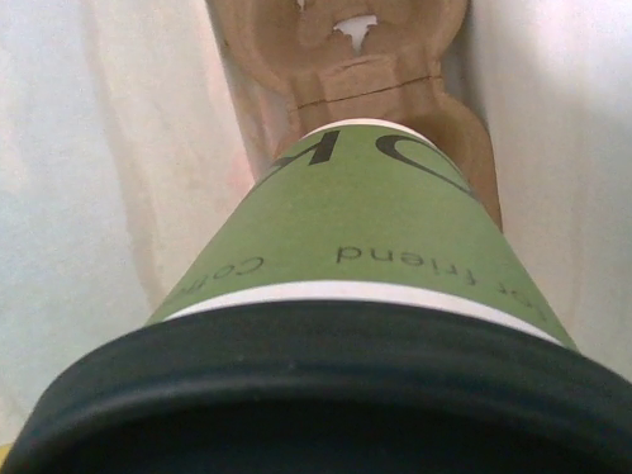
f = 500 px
Depth reading at pixel (237, 261)? Answer in meters. Reply in plain English.
Answer:
It's about 0.071m away.
Which one is closer up, pixel (304, 241) or the dark lid located at (345, 446)? Reply in plain English.
Answer:
The dark lid located at (345, 446).
Could you estimate how far pixel (361, 203) is from the camera? Answer in meters. Reply in plain English.
Answer:
0.080m.
how about pixel (229, 265), is it farther than 0.03m from the camera
Reply YES or NO.
Answer:
YES
Looking at this photo, what's the depth of pixel (427, 278)? Answer in meters. Reply in plain English.
Answer:
That's 0.060m.
